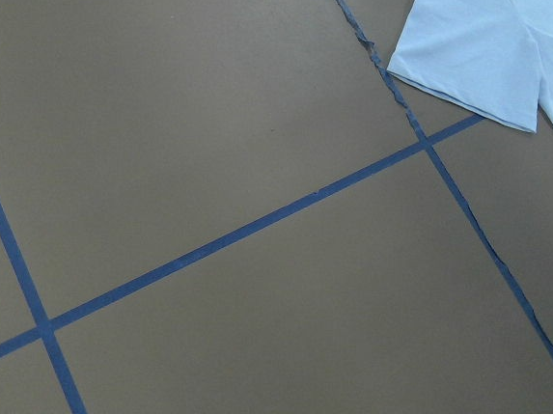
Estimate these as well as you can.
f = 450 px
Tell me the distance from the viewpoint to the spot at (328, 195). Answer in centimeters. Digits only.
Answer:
44
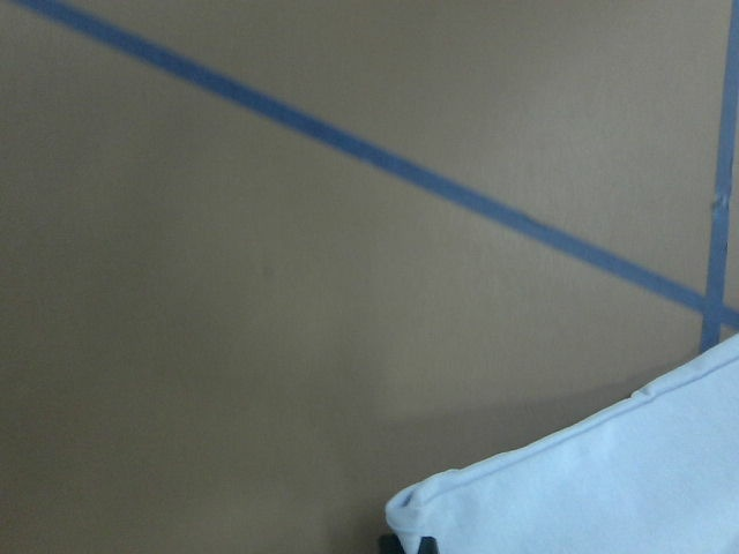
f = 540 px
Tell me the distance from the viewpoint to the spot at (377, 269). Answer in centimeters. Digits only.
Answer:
21
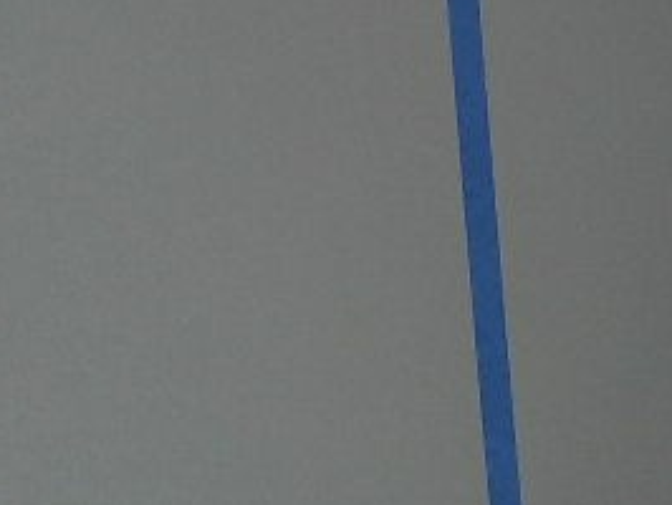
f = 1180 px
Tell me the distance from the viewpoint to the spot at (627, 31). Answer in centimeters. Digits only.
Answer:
37
